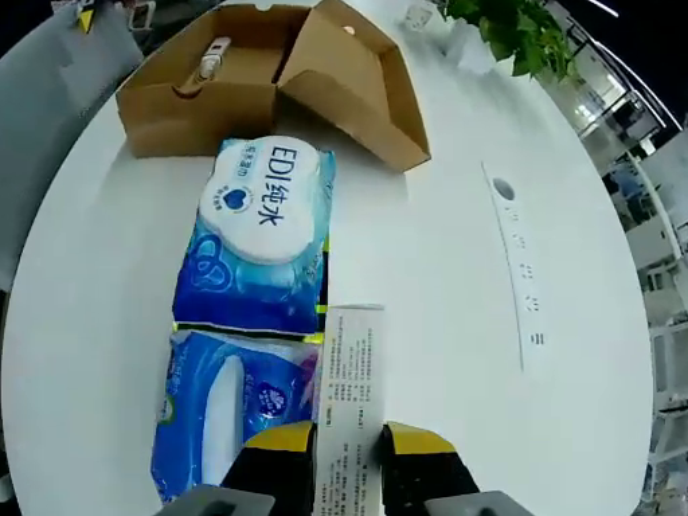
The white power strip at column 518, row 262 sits 30 centimeters from the camera.
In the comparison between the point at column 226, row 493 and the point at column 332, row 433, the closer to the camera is the point at column 226, row 493.
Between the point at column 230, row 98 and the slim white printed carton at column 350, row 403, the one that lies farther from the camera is the point at column 230, row 98.
